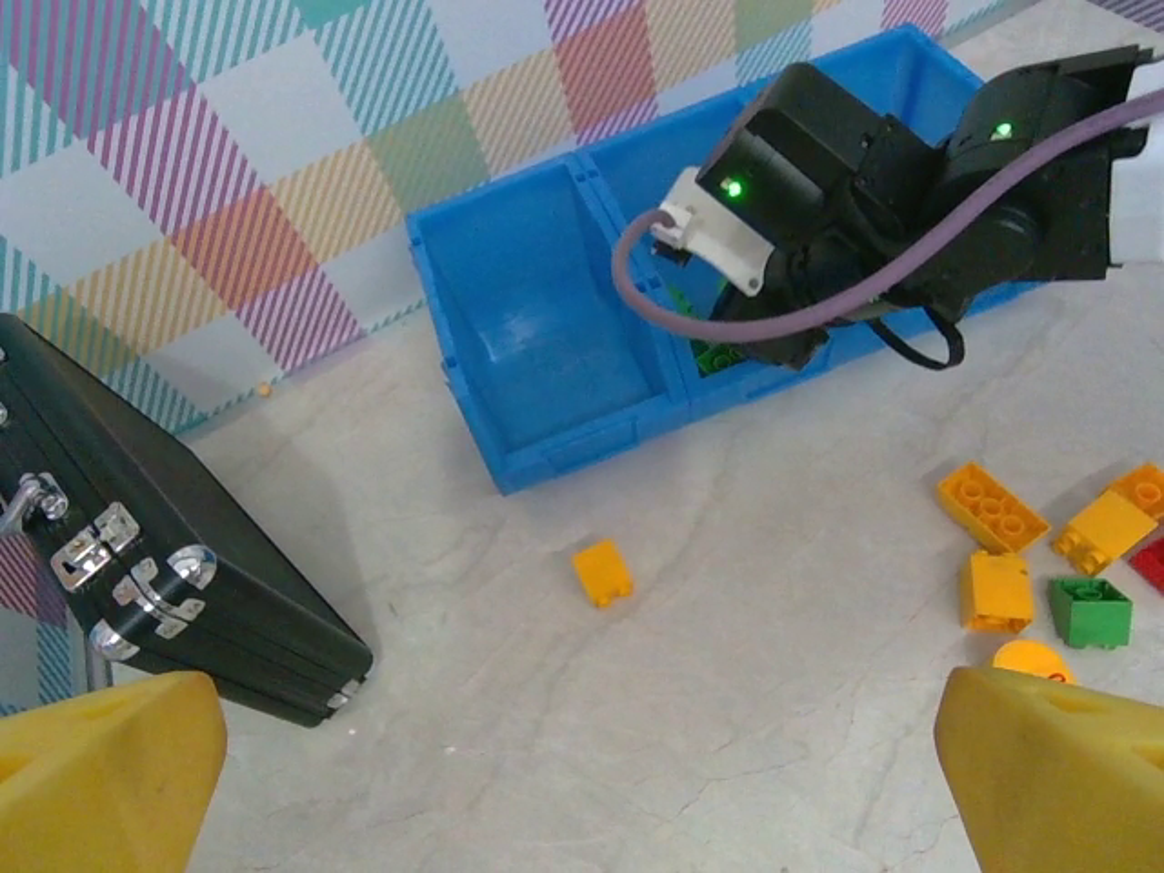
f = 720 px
Query: To blur out the part of the black latched case at 175,582 for privacy, which half of the image should I blur, left or right?
1) left
2) right
Result: 1) left
Query: Where would the yellow brick at 995,581 land, top or bottom, once the image is given a quarter-turn counterclockwise?
1) bottom
2) top
Result: 2) top
Query: If you listed the objects in the order a Hebrew reader scans a line, which comes first, the small orange studded plastic brick at 601,568 or the yellow brick at 995,581?
1) the yellow brick
2) the small orange studded plastic brick
Result: 1) the yellow brick
Query: After rotating the photo 90 degrees clockwise, is the red lego at 1150,559 lower or higher than the small orange studded plastic brick at 601,568?
1) lower
2) higher
Result: 1) lower
Query: In the camera image, which way should you not move to go from the orange lego at 972,495 toward the red lego at 1150,559, left or right?
1) left
2) right
Result: 1) left
Query: If the image were cropped to keep only x < width / 2, would the orange lego at 972,495 be cut out?
1) yes
2) no
Result: 1) yes
